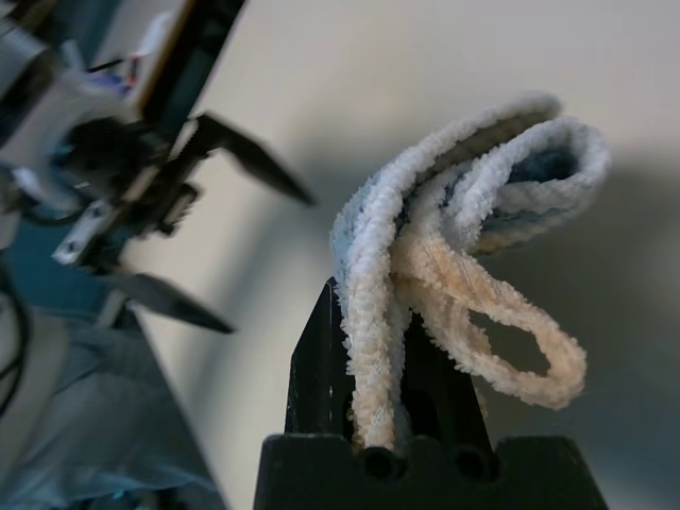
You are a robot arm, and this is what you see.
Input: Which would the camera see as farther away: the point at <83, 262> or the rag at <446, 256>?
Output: the point at <83, 262>
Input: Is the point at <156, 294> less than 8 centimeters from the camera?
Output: no
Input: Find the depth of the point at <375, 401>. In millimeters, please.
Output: 73 millimeters
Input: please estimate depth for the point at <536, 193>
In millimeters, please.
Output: 94 millimeters
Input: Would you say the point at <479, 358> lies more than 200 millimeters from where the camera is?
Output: no
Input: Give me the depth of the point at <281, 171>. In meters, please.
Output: 0.204 meters
